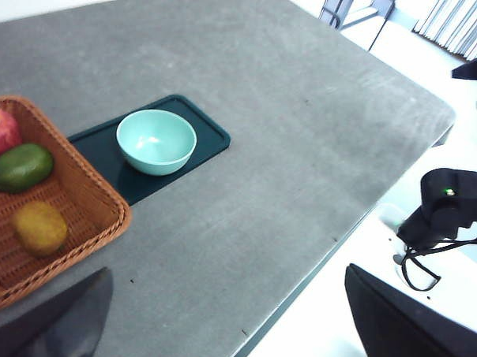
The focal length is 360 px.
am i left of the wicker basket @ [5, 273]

no

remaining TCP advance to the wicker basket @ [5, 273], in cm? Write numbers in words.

twenty-six centimetres

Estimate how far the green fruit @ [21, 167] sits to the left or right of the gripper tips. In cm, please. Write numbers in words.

twenty-seven centimetres to the left

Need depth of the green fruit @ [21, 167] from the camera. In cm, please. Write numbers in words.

forty-seven centimetres

